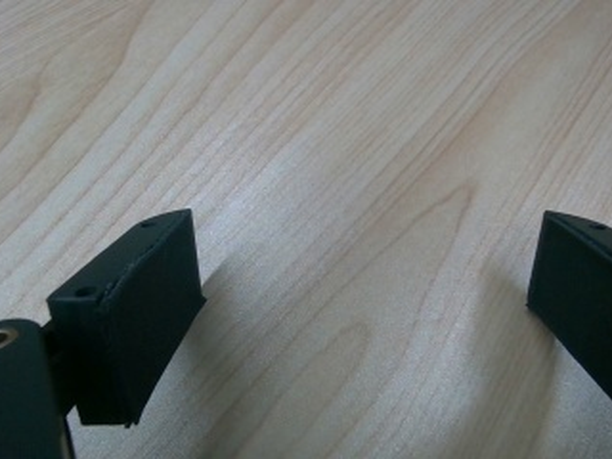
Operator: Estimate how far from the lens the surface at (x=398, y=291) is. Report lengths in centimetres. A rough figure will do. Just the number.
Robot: 10
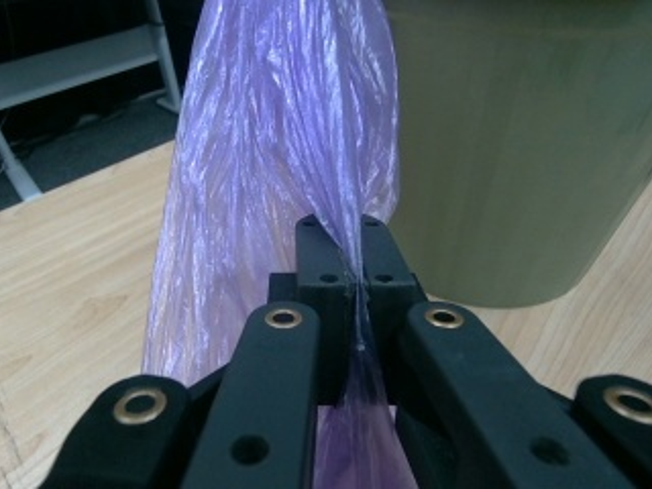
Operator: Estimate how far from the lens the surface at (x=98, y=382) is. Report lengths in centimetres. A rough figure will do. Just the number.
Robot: 25
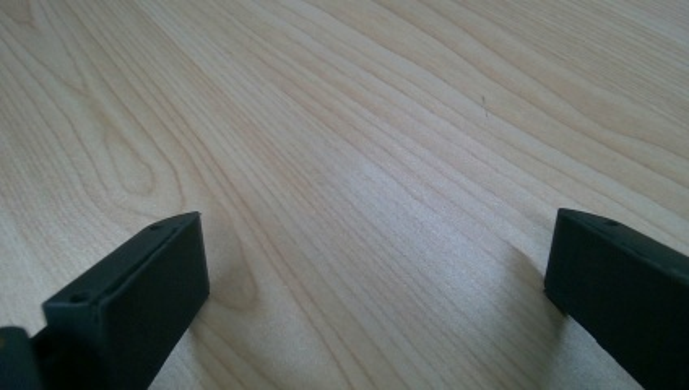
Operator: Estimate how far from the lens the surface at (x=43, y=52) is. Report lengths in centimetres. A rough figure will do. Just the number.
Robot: 14
